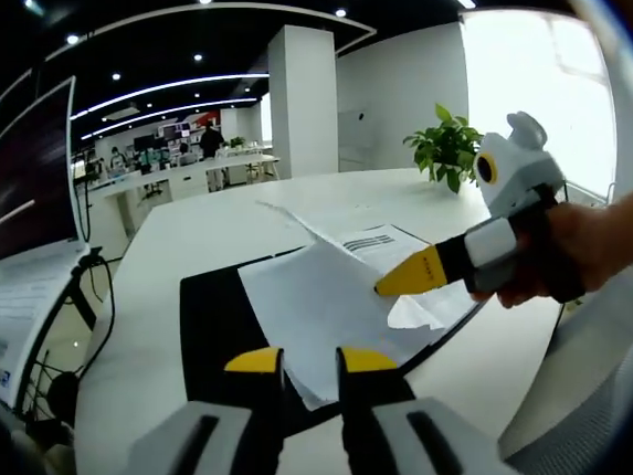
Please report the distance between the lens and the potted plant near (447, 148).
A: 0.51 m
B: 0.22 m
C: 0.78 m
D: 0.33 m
C
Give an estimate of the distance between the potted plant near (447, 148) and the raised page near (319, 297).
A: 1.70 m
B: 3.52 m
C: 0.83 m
C
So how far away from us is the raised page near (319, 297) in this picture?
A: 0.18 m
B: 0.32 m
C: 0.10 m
B
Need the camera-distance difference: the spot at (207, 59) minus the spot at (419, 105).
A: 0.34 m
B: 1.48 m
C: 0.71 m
C
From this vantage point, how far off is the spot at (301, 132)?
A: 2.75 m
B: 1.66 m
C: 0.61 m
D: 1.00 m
A
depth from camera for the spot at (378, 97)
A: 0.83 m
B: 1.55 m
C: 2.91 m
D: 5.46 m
C
